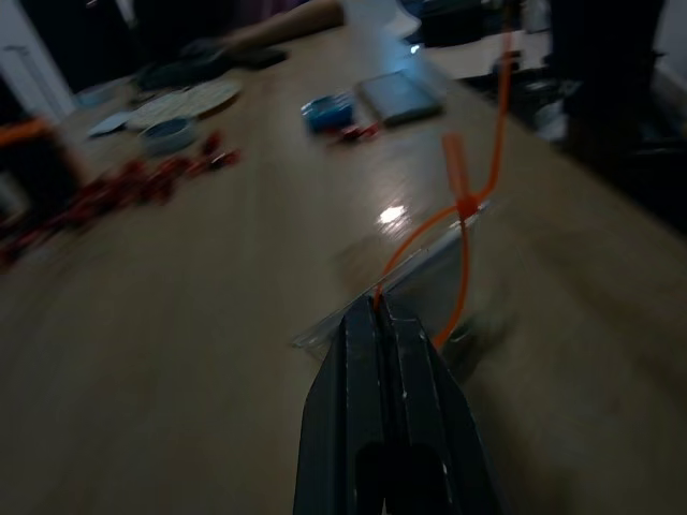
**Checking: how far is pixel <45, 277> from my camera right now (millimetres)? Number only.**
378

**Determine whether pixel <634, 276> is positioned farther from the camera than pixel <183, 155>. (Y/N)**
N.

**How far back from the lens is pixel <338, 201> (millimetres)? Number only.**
366

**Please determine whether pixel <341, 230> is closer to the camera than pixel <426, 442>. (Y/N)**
N.

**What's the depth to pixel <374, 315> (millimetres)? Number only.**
96

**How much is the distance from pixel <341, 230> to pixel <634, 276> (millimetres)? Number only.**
188

